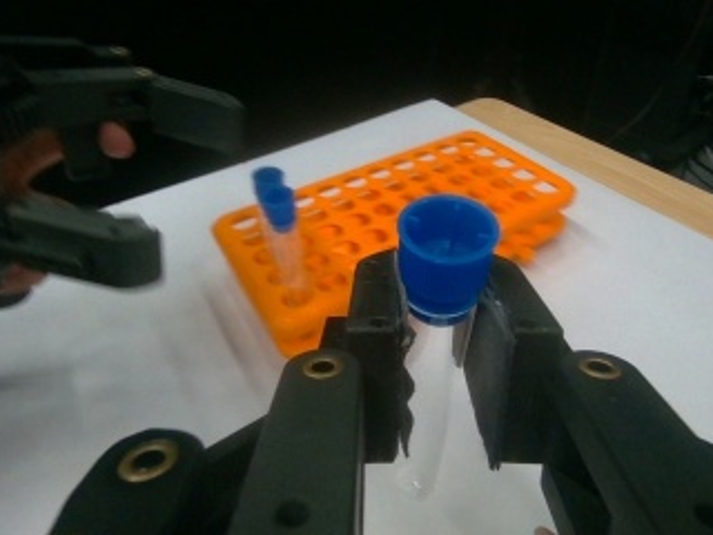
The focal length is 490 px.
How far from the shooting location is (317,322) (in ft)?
0.91

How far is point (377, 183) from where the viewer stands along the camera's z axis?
0.37 metres

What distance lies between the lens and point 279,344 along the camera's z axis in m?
0.29

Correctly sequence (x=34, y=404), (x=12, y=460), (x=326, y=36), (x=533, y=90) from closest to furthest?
(x=12, y=460)
(x=34, y=404)
(x=326, y=36)
(x=533, y=90)

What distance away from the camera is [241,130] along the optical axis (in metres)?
0.22

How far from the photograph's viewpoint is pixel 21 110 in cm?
18.5

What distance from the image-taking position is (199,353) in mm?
320

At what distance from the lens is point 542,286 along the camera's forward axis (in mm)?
341

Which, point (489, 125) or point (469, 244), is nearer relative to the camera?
point (469, 244)

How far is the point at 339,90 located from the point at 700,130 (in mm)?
1238

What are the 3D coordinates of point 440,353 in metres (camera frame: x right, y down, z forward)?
(0.015, 0.015, 0.086)

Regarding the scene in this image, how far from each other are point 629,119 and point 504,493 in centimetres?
145.5

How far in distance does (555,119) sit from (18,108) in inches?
61.80

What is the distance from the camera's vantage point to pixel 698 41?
3.876ft

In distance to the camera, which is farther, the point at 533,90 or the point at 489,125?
the point at 533,90

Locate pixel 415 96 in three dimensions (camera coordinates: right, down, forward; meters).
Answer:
(0.184, -0.528, 1.490)

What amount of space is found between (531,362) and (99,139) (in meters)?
0.21
